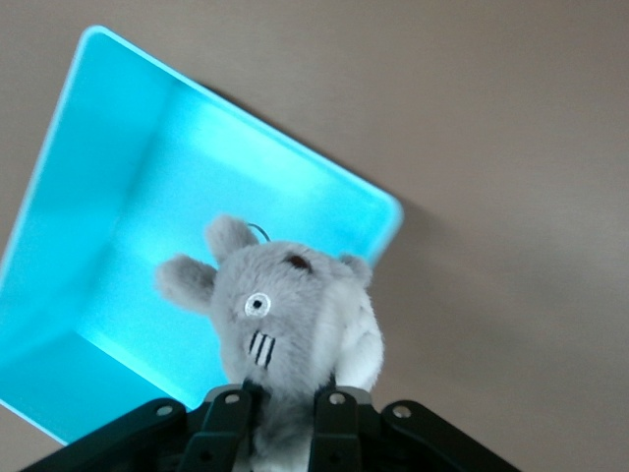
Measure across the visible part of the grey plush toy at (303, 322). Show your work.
Real size ≈ 6.3 cm
Edges: (222, 362), (366, 293)
Size in pixels = sqrt((366 - 222)^2 + (362 - 293)^2) = 160 px
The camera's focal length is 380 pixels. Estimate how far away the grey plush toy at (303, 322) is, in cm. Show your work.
Distance from the camera = focal length * real size / size in pixels = 380 * 6.3 / 160 = 15.0 cm
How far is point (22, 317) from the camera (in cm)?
34.6
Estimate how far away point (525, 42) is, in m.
0.297
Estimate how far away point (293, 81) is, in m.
0.332
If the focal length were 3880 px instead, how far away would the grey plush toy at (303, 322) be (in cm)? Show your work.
Distance from the camera = focal length * real size / size in pixels = 3880 * 6.3 / 160 = 152.8 cm
